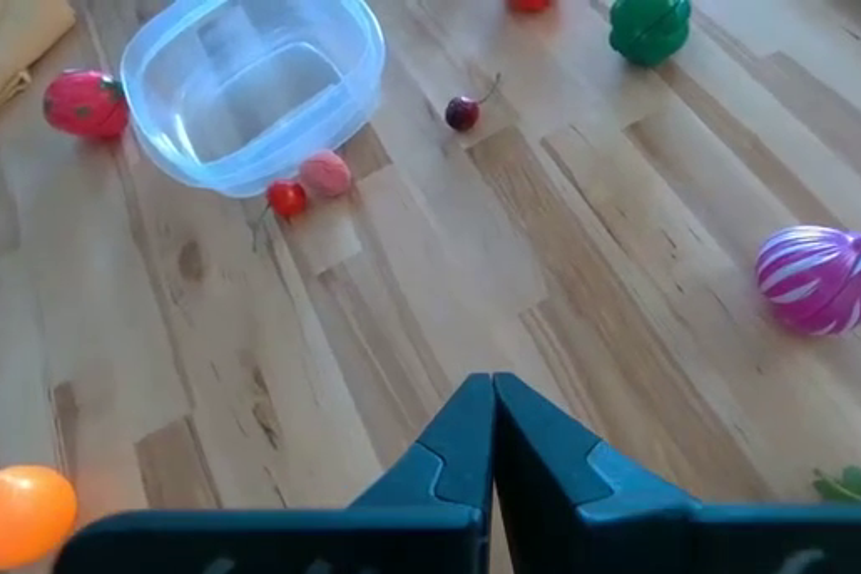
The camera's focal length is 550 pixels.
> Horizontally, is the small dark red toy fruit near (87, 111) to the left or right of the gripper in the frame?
Left
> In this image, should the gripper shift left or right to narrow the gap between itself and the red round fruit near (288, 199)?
Left
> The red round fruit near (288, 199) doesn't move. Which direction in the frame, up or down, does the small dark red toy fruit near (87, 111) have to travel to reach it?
Down
